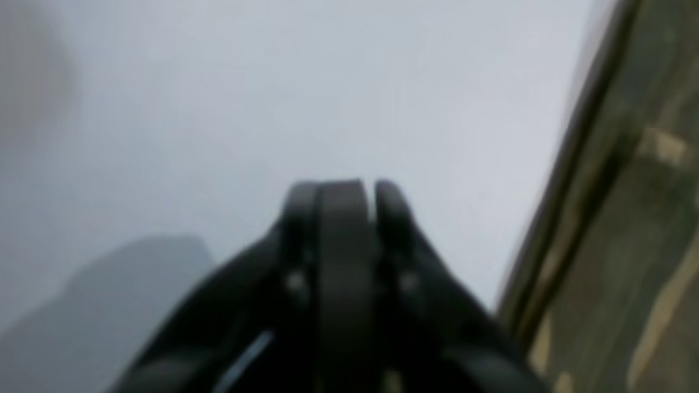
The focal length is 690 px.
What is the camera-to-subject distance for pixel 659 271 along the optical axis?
0.179 meters

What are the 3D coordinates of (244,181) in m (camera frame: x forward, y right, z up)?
(0.173, -0.026, 0.003)

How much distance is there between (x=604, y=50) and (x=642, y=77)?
12mm

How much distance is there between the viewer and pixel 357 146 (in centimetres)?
17.6

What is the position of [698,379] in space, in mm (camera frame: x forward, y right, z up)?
(178, 91, -48)

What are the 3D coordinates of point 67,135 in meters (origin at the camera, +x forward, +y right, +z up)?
(0.170, -0.069, 0.015)

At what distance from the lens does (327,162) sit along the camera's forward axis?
17.5 centimetres

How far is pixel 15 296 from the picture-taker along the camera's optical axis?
0.543 feet

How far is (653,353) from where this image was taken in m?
0.177

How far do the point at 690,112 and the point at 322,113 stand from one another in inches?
3.78

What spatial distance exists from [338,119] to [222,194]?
0.034 metres

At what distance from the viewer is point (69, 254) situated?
0.167 meters

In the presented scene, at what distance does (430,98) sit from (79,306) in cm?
10.2

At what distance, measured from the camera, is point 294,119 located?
0.175 meters

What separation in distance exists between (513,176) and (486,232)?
0.052 feet

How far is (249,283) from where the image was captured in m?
0.092

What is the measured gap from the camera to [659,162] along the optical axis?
18.2cm

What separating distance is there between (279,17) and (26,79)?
0.210ft
